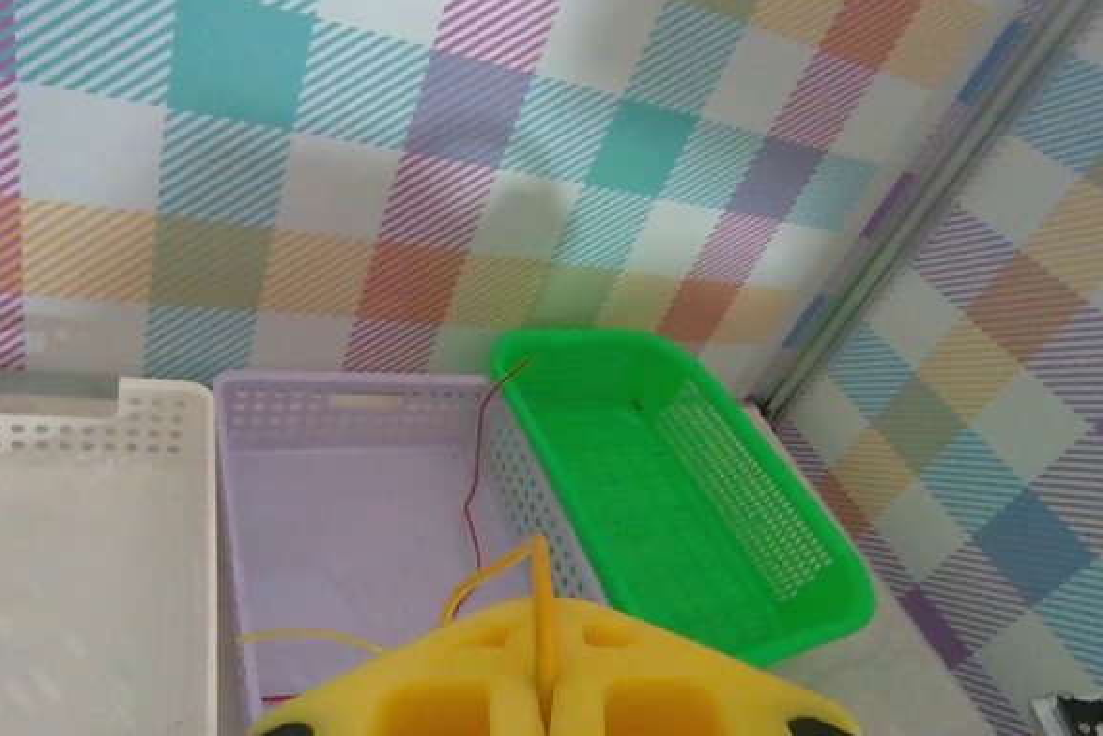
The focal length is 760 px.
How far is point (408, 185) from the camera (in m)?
0.64
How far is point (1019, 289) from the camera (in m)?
0.79
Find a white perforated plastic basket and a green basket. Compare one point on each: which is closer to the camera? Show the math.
White perforated plastic basket: at (75, 481), depth ≈ 55.9 cm
Green basket: at (708, 542), depth ≈ 76.0 cm
Comparison: 55.9 < 76.0
Answer: white perforated plastic basket
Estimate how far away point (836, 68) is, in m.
0.71
